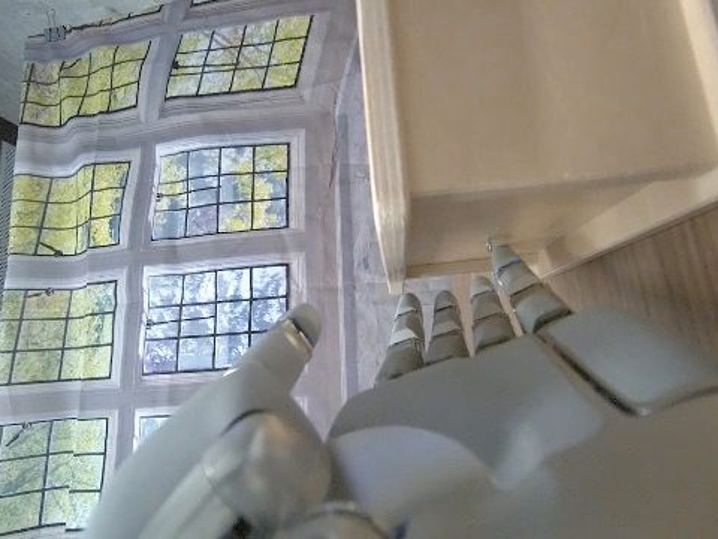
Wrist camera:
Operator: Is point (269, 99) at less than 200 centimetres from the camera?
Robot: yes
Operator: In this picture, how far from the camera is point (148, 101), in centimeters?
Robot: approx. 77.5 centimetres
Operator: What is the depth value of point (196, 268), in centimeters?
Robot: approx. 66.5 centimetres
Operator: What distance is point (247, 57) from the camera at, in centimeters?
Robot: approx. 76.0 centimetres
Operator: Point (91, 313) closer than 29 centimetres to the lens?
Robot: no
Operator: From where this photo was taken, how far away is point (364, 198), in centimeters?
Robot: approx. 65.0 centimetres
